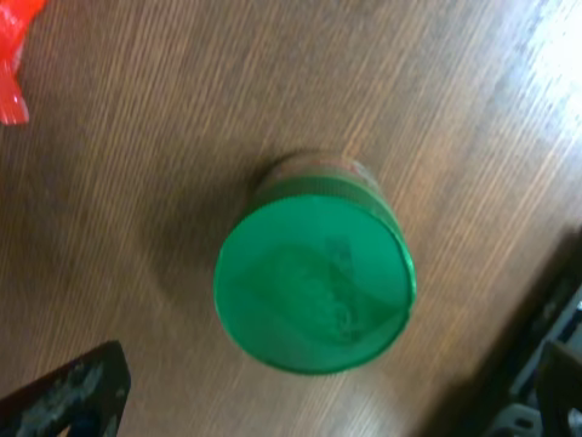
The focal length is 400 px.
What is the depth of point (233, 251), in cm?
12.1
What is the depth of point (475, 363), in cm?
23.7
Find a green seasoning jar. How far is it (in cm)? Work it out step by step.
Position in the image: (313, 283)
Edge pixels: (242, 218), (404, 323)
Apparent size = √((404 − 242)² + (323 − 218)²) = 193 px
Actual size ≈ 6.2 cm
Depth = focal length × actual size ÷ apparent size = 400 × 6.2 ÷ 193 = 12.8 cm
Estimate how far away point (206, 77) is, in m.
0.183
